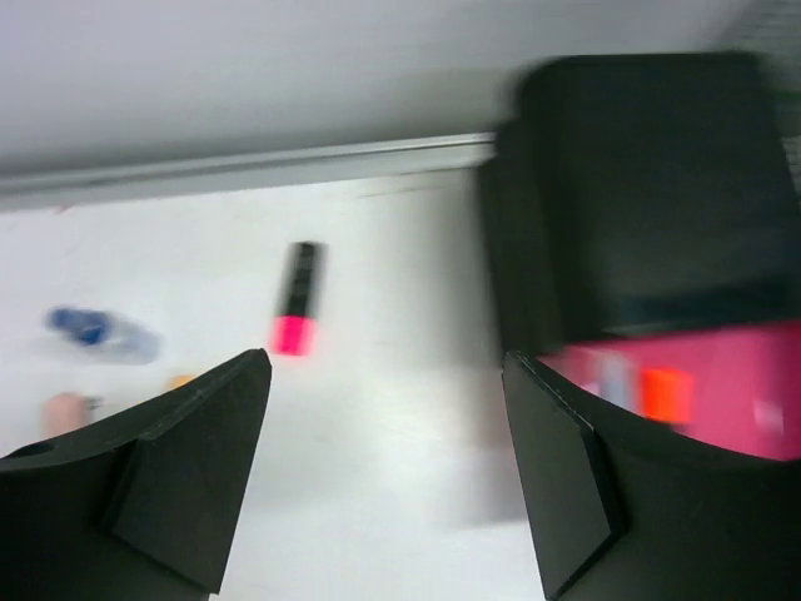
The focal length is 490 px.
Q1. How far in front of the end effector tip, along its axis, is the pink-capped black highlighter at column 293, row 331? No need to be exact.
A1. About 17 cm

